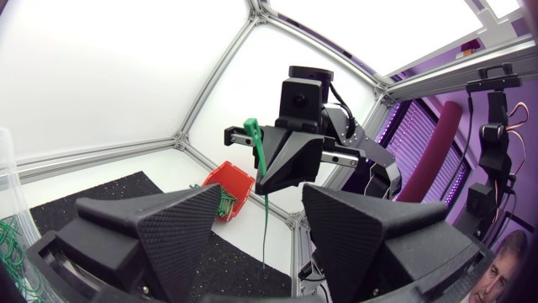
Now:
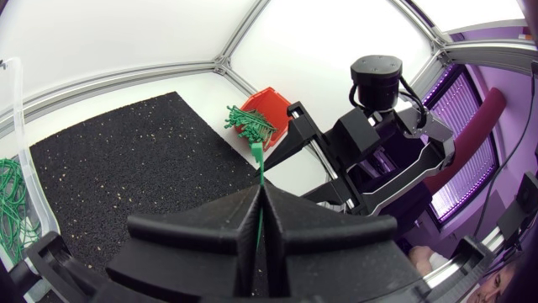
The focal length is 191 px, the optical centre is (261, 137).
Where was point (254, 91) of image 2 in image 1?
[213, 165]
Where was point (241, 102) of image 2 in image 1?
[203, 177]
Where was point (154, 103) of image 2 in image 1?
[124, 183]
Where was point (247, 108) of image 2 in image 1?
[209, 183]
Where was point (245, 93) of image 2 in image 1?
[205, 168]
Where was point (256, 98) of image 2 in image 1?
[216, 172]
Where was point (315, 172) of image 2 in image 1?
[280, 232]
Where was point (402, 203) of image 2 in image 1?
hidden
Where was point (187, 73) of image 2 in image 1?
[151, 151]
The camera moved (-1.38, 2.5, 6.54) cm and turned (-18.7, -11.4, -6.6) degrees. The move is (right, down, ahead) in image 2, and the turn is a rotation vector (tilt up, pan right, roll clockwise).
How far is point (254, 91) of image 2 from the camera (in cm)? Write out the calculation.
Match in image 1: (213, 165)
Lens distortion: small
Without the rotation = (213, 165) rotated by (18.7, 11.4, 6.6) degrees = (253, 99)
Disparity in y = 99 - 91 = 8 px, too small to triangulate
Depth by eye: about 82.8 cm
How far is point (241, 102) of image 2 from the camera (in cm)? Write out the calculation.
Match in image 1: (203, 177)
Lens distortion: small
Without the rotation = (203, 177) rotated by (18.7, 11.4, 6.6) degrees = (243, 109)
Disparity in y = 109 - 102 = 7 px, too small to triangulate
Depth by eye: about 76.7 cm
